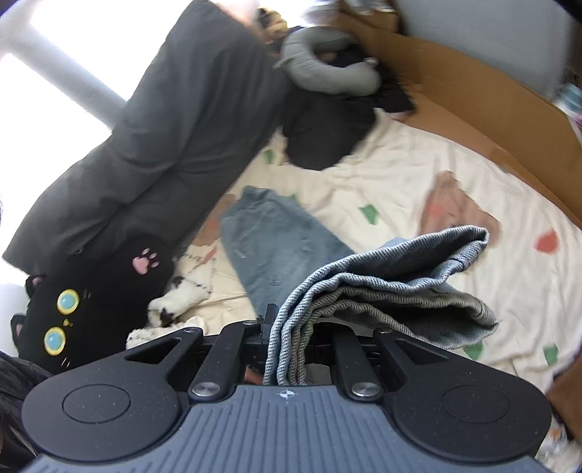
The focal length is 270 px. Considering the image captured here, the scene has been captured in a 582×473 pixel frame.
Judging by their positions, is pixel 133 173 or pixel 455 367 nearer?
pixel 455 367

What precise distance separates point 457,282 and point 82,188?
97.3 centimetres

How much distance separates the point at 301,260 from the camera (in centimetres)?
63.3

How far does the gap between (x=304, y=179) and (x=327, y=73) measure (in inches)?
11.60

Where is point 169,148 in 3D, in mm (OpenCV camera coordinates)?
(-342, -280, 645)

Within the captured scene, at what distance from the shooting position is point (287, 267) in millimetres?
640

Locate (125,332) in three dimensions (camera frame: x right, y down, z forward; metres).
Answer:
(-0.490, 0.233, 0.649)

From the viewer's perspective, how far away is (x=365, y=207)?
2.102 feet

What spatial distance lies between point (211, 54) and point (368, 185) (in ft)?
1.723

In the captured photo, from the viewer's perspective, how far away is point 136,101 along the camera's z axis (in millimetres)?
545

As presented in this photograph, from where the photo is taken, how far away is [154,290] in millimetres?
713

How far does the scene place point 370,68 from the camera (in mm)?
627

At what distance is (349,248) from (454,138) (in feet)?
1.455

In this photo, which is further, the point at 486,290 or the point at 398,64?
the point at 398,64

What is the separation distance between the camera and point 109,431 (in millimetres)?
36

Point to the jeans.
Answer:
[382,277]

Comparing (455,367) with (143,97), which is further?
(143,97)

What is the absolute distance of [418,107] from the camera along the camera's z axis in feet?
2.197

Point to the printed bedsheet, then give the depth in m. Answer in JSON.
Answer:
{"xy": [418, 175], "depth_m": 0.613}
